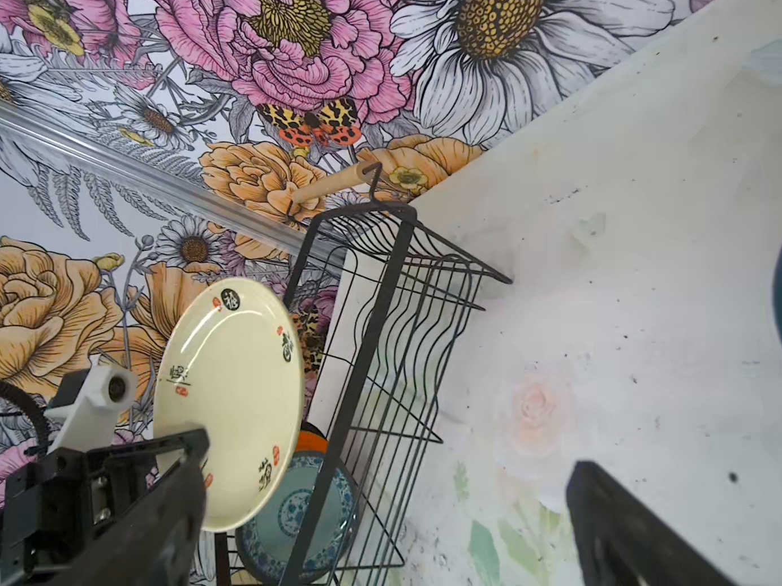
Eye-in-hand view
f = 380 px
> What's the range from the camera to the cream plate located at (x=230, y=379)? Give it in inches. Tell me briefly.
The cream plate sits 10.9 in from the camera.
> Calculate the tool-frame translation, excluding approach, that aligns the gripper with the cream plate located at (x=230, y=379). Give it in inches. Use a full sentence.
Move the gripper 4.4 in to the left and 4.1 in down.
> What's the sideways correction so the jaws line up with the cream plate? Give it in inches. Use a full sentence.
Measured left/right from the fingertips, the cream plate sits 4.4 in to the left.
